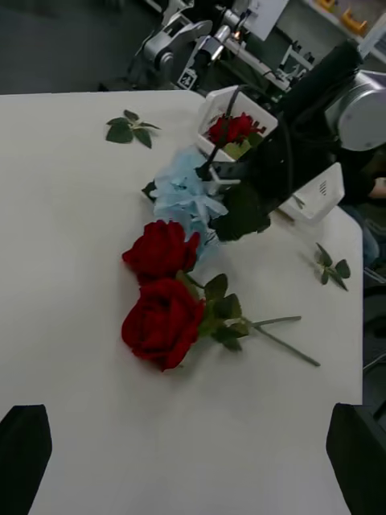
### If a depth image from this camera shows near things brighter, would the large green leaf @ <245, 210> appear brighter than the red rose @ <164, 323>?
no

### Listing the large green leaf @ <245, 210> and the red rose @ <164, 323> by position from left to right, someone accidentally reversed the order. Which ended up first, the red rose @ <164, 323> or the large green leaf @ <245, 210>?
the large green leaf

### In top-left-origin pixel coordinates, is the y of the red rose @ <164, 323> minus the y of the large green leaf @ <245, 210> negative or positive?
positive

### Suppose a cable pulls the red rose @ <164, 323> and the large green leaf @ <245, 210> toward the lens at the same speed. Does the red rose @ <164, 323> arrive first?
yes

### After turning the printed photo 180 degrees, which side of the red rose @ <164, 323> is the large green leaf @ <245, 210> on, left or right?
left

